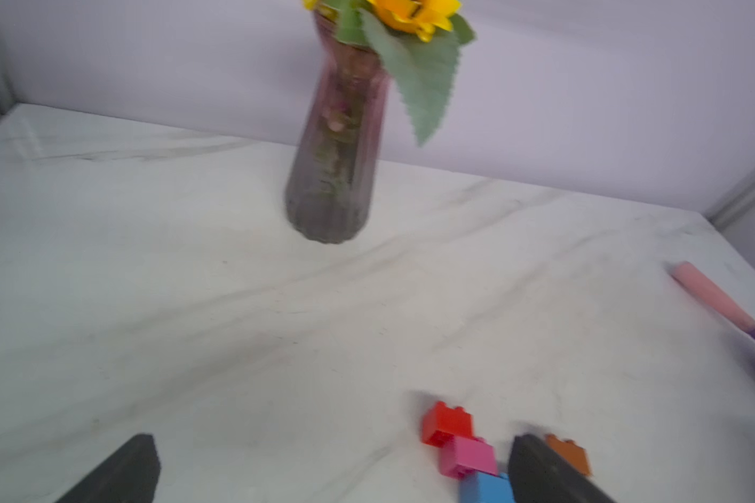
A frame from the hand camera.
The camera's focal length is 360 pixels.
How far ahead, along the approach direction, is the pink brick at (466, 455) from the gripper fingers (cm)? Reply in plain English.
12.0 centimetres along the approach axis.

Distance, please: fingertips to the blue brick at (483, 495). In cm, please. Reply in plain English.
My estimate: 23.2 centimetres.

Lateral offset, tool tip to the pink brick at (466, 455) (cm)? Reply in plain English.
It comes to 9.9 centimetres right.

